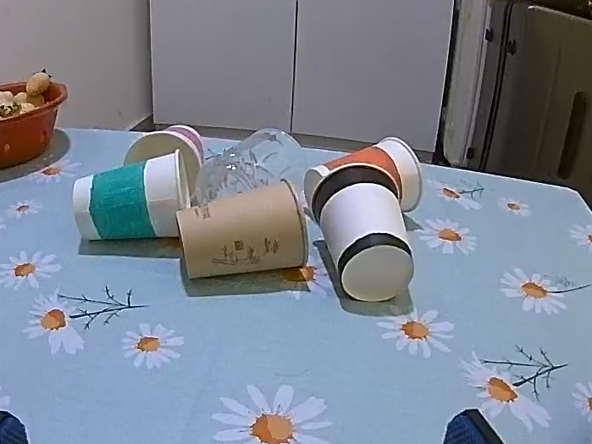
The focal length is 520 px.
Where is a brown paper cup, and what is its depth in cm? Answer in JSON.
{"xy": [254, 230], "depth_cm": 36.5}
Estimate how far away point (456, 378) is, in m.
0.306
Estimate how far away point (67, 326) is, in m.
0.347
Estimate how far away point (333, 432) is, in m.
0.274
